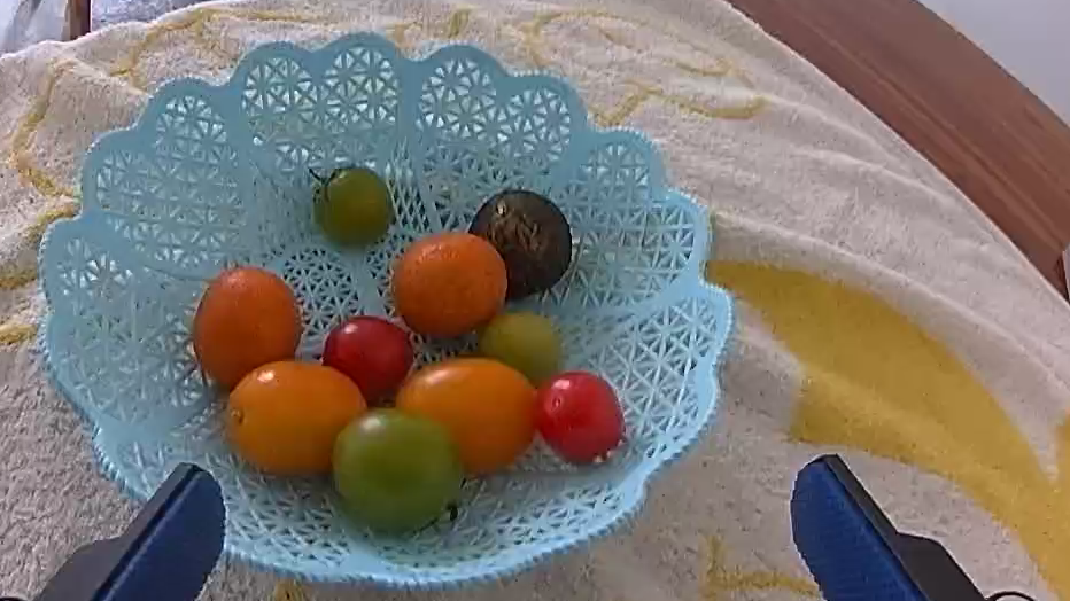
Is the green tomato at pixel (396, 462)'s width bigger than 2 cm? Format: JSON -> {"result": true}
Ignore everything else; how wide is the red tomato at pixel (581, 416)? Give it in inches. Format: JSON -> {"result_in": 1}
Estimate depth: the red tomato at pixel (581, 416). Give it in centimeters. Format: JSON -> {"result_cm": 19}
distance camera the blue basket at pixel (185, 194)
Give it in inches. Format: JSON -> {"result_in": 9}
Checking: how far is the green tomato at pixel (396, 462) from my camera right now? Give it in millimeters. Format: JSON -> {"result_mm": 172}
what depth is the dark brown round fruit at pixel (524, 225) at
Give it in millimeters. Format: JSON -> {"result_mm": 252}
